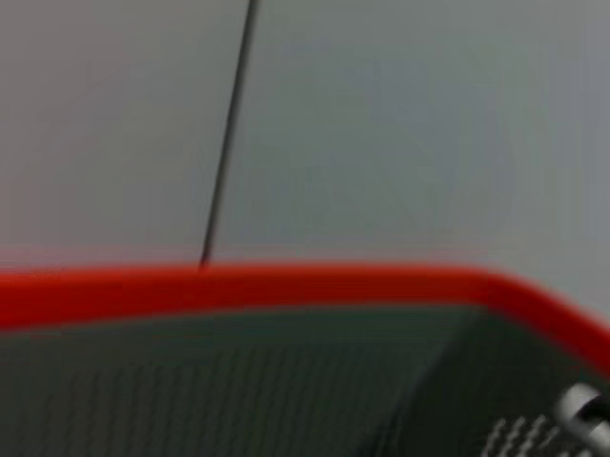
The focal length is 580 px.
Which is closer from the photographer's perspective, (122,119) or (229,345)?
(122,119)

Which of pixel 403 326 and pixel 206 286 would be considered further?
pixel 403 326

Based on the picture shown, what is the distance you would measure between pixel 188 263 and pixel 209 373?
0.221ft

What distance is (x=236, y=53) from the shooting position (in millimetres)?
244

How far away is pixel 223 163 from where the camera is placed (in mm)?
262

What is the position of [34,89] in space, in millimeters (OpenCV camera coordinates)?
(-97, -52, 214)

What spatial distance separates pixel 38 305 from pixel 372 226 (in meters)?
0.172

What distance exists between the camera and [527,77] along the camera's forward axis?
329 mm

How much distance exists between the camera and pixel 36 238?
0.239 metres

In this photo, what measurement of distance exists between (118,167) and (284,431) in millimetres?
197

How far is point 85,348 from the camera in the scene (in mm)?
268

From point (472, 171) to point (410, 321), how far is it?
0.097 metres

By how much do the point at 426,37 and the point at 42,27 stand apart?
0.174m

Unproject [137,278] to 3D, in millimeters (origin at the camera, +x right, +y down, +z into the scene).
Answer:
(-73, 21, 263)

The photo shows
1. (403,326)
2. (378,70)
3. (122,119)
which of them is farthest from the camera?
(403,326)

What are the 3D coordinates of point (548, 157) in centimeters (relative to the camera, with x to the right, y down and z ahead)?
(15.7, -4.7, 36.8)

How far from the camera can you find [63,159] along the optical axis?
23.0cm

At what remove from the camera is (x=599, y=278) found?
0.463m

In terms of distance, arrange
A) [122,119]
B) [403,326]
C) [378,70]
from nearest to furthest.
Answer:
[122,119]
[378,70]
[403,326]

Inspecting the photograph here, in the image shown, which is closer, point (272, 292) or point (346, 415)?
point (272, 292)

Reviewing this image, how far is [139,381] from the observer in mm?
290

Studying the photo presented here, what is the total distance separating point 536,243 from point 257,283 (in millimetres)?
215

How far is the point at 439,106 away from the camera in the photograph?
308mm
